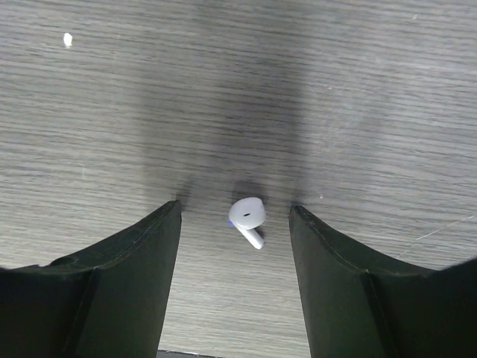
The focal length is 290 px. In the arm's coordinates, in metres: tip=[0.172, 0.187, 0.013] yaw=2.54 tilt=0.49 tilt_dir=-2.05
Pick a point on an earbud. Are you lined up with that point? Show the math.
Earbud: at (247, 215)
Going straight down, the gripper lands at: (234, 213)
Error right in the image: about 0.007 m
Error up in the image: about 0.001 m
Image right, in the arm's axes = (cos(yaw), sin(yaw)) = (cos(2.54), sin(2.54)) = (-0.824, 0.566)
Image up, in the arm's axes = (-sin(yaw), cos(yaw)) = (-0.566, -0.824)
Move = error right * image right + error up * image up = 0.007 * (-0.824, 0.566) + 0.001 * (-0.566, -0.824) = (-0.006, 0.003) m
Target = tip + move = (0.172, 0.187) + (-0.006, 0.003) = (0.166, 0.190) m
Length of the move = sqrt((-0.006)^2 + 0.003^2) = 0.007 m
Lined up (within 0.02 m)? 0.007 < 0.02, so yes
